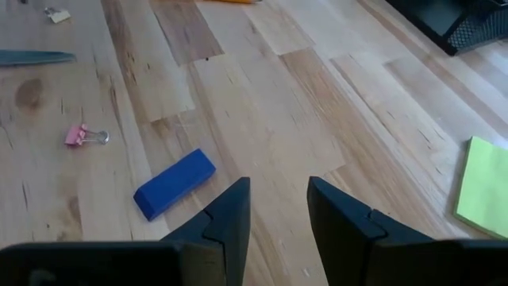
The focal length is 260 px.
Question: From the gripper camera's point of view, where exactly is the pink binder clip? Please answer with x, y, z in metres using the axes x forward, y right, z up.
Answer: (0.177, -0.120, 0.006)

